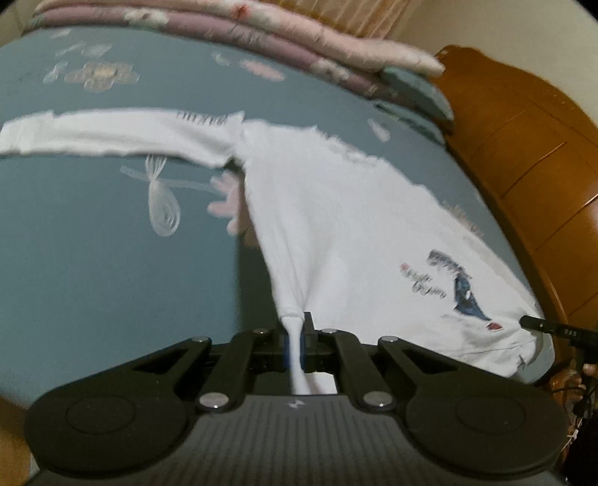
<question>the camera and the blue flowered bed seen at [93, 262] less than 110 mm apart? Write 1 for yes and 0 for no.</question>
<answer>0</answer>
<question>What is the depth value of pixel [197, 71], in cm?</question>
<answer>Estimated at 53.3 cm.</answer>
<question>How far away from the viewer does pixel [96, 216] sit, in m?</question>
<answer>I'd say 0.231 m.</answer>
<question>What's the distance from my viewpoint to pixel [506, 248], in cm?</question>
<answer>About 73.3 cm.</answer>
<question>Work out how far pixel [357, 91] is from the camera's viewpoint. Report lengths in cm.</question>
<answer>99.7 cm from the camera.</answer>
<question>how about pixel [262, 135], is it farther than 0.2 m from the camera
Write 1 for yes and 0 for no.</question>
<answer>1</answer>
